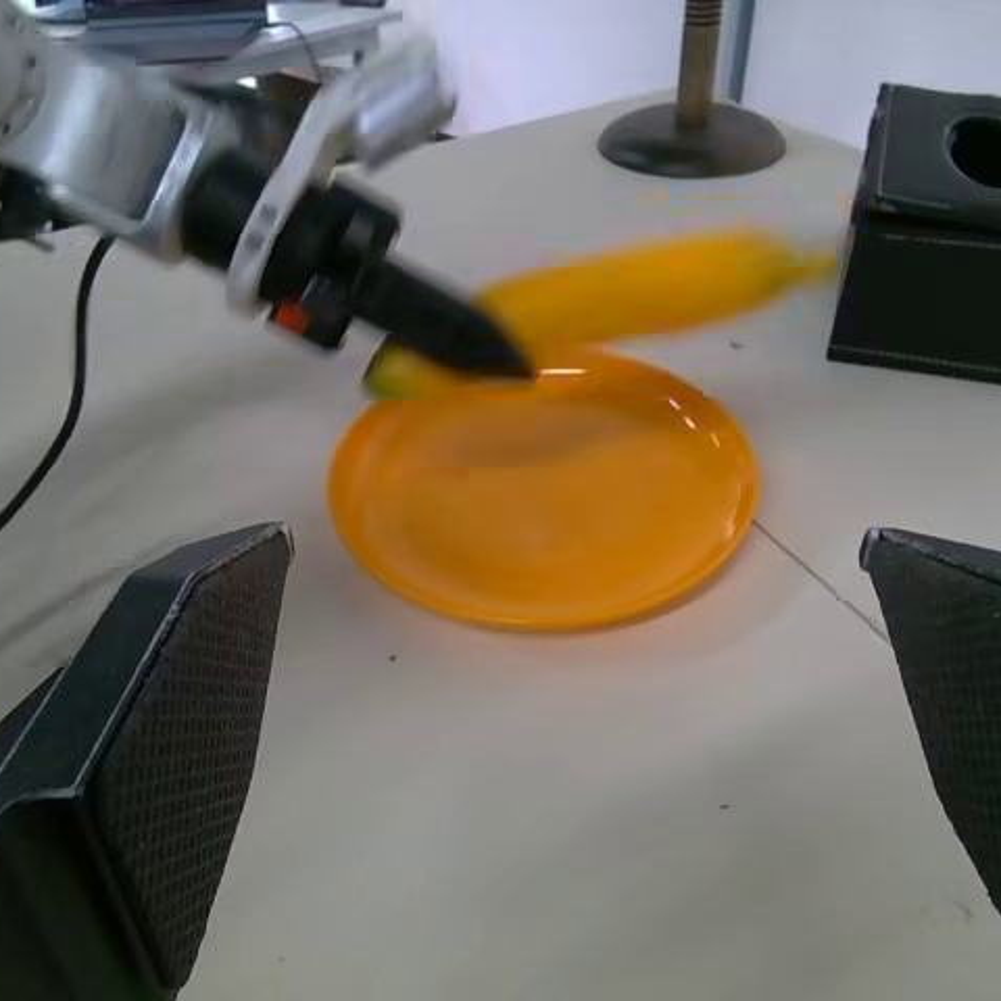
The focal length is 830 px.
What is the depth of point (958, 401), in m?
0.452
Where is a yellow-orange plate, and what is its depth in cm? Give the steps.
Location: (568, 501)
Opposite edges: (351, 547), (751, 453)
Span in the image = √((751 - 351)² + (547 - 453)²) = 411 px
Physical span ≈ 19.3 cm
Distance = focal length × physical span / span in the image = 830 × 19.3 / 411 = 39.0 cm
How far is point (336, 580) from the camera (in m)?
0.360
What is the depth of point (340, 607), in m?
0.347
